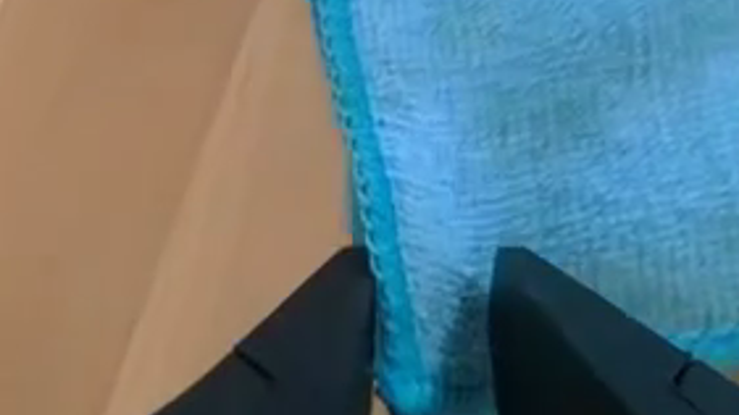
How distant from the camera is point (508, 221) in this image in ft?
0.38

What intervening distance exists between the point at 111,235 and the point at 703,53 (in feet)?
0.32

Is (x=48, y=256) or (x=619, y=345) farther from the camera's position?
(x=48, y=256)

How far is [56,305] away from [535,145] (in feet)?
0.28

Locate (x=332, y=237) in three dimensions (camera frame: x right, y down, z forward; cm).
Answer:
(-0.6, 0.5, 14.0)

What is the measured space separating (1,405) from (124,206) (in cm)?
4.0

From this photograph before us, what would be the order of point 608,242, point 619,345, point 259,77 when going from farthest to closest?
point 259,77
point 608,242
point 619,345

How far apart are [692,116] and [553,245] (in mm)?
27

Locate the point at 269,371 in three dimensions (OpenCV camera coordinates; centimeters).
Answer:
(-0.8, 1.4, 7.2)

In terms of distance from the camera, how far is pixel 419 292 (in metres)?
0.11

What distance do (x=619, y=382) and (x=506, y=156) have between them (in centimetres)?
5.2

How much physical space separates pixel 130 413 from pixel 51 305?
0.02 metres

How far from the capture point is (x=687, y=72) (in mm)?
120

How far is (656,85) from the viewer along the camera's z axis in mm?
120

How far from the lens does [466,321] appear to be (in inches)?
4.40

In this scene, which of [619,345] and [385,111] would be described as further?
[385,111]

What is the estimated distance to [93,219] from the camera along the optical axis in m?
0.15

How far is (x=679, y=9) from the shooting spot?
0.12 m

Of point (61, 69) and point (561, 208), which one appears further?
point (61, 69)

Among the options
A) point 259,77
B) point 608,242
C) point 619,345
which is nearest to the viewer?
point 619,345

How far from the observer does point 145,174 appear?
145 mm

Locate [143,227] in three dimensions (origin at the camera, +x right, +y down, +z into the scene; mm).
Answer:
(-39, 3, 145)

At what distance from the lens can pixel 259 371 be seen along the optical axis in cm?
7.2
